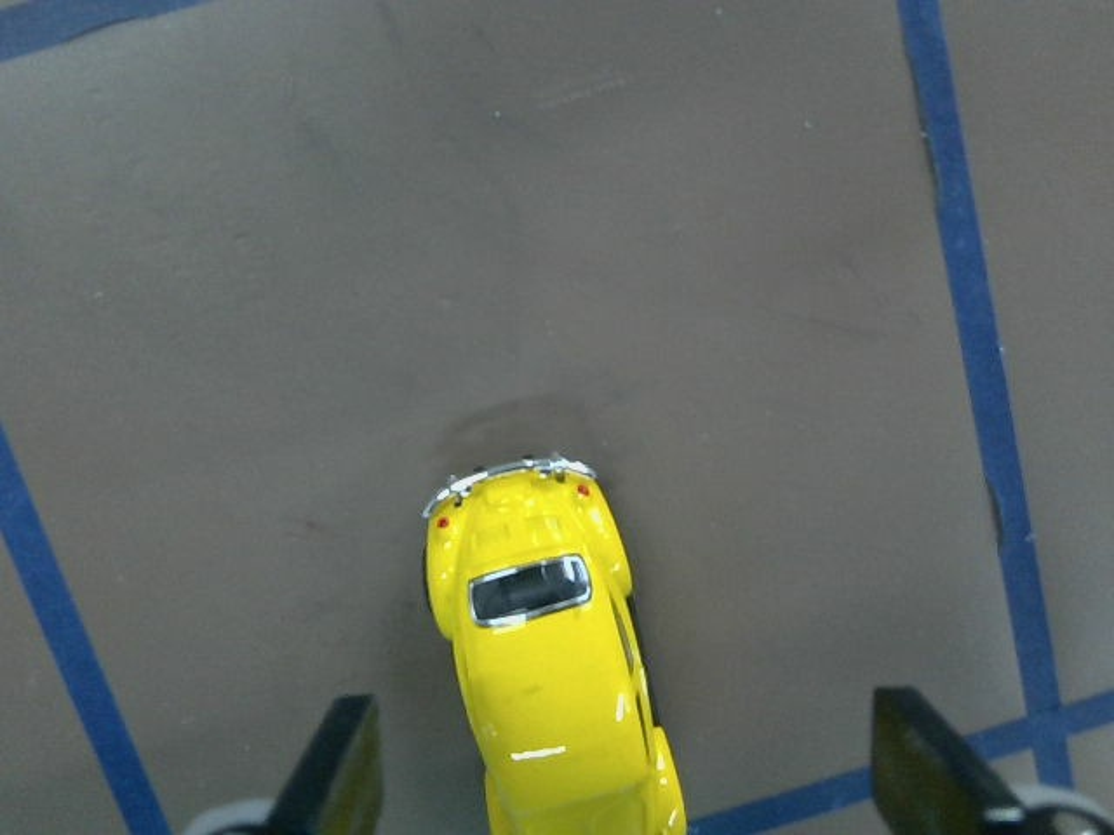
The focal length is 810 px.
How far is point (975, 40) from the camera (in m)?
0.188
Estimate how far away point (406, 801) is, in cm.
21.3
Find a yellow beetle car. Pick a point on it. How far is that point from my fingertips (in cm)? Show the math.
Where the fingertips would meet: pixel (620, 708), depth ≈ 16.0 cm
Yellow beetle car: pixel (528, 573), depth ≈ 17.3 cm
Forward = object depth − fingertip depth = 17.3 − 16.0 = 1.3 cm
Right of the fingertips ≈ -1.9 cm
Down from the fingertips ≈ -2.4 cm
Total distance = √(forward² + right² + down²) = √(1.3² + (-1.9)² + (-2.4)²) = 3.3 cm
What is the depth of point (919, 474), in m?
0.206
